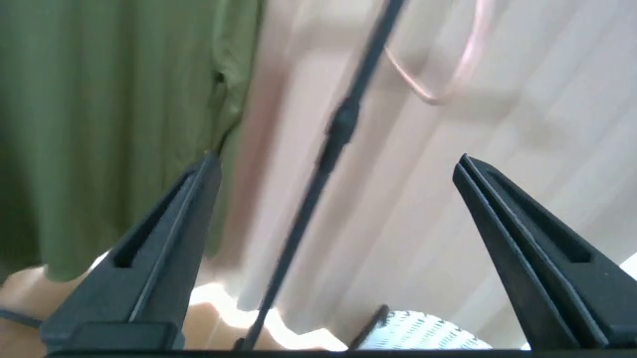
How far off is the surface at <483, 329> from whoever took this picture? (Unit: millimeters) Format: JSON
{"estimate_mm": 884}
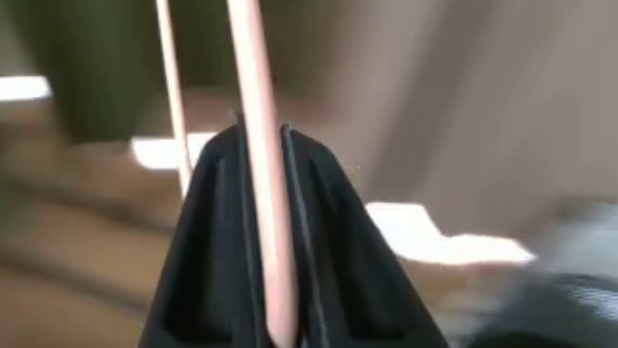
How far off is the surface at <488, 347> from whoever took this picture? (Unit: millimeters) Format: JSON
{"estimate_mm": 909}
